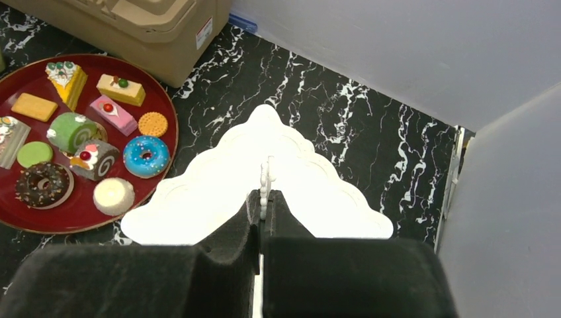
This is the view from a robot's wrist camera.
<question>If the camera pans left, will the blue doughnut at column 145, row 165 drift toward the middle of the frame?</question>
<answer>Yes.</answer>
<question>What sign is the blue doughnut at column 145, row 165's horizontal offset from centre if leftward counts as positive, positive or negative?</question>
<answer>Positive.</answer>
<question>Splitting the photo down the middle, which half would be safe to throw away if the chocolate doughnut at column 45, row 182 is needed, right or left?</question>
<answer>Right.</answer>
